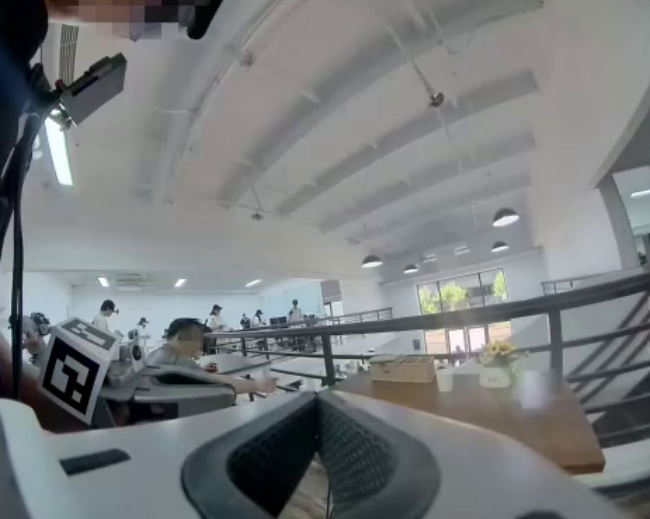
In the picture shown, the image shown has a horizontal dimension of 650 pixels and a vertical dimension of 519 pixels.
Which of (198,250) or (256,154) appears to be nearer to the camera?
(256,154)

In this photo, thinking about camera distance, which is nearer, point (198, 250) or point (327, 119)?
point (327, 119)

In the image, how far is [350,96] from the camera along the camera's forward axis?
2.33m

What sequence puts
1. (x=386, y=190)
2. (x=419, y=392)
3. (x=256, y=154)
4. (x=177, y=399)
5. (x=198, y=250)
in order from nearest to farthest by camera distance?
(x=177, y=399) < (x=419, y=392) < (x=256, y=154) < (x=198, y=250) < (x=386, y=190)

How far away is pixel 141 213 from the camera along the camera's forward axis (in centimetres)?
327.2

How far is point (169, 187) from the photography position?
2907 mm

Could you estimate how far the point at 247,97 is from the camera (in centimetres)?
227.6

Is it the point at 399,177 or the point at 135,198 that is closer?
the point at 135,198

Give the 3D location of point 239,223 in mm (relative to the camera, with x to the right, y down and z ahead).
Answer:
(-1981, -867, 4773)

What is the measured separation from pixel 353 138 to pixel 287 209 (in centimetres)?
235.2

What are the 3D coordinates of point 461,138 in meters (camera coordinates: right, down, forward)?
(2.492, -2.296, 3.383)

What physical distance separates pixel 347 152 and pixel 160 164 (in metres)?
3.12

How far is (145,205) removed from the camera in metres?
3.33

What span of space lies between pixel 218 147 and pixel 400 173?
3594mm

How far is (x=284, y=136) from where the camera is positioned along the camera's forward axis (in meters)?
3.03

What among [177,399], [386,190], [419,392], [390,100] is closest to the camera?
[177,399]

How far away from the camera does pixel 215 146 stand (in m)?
2.87

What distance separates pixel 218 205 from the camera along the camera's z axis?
4390mm

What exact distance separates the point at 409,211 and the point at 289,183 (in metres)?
3.34

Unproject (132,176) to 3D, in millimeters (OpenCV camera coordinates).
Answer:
(-3037, -1451, 2638)

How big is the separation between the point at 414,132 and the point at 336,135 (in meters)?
1.32

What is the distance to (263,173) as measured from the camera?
3.45 metres

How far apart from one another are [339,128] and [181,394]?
3759 mm
